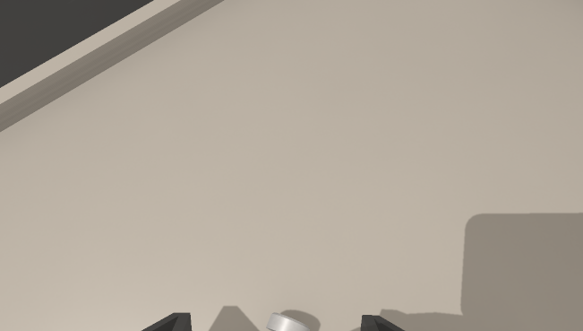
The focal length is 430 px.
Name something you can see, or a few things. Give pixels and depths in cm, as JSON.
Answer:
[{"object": "tray", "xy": [303, 188], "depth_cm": 14.0}]

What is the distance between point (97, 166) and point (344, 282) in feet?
0.31

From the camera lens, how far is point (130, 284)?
12.9 centimetres

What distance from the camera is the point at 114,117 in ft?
0.52

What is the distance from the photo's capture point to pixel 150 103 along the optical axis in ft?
0.52

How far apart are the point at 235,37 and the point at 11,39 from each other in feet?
0.33

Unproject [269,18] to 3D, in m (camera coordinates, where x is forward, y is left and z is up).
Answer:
(0.174, 0.009, 0.059)

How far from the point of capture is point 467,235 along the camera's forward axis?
130 millimetres

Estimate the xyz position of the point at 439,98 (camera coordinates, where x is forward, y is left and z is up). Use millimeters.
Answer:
(152, -51, 23)

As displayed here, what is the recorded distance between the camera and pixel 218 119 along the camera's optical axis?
154 mm

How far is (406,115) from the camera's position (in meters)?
0.15

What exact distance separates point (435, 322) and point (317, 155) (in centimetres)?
6.2

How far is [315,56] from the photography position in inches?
6.44

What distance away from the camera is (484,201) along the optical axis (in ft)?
0.44
